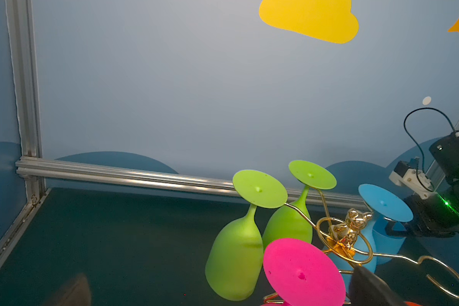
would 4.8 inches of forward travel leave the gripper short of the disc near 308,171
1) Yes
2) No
1
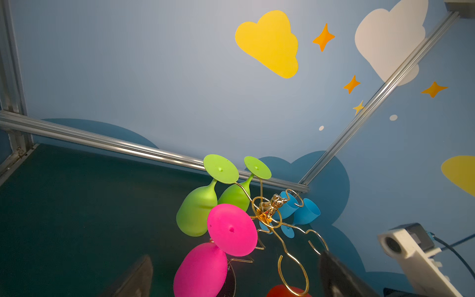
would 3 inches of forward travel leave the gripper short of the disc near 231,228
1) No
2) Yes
2
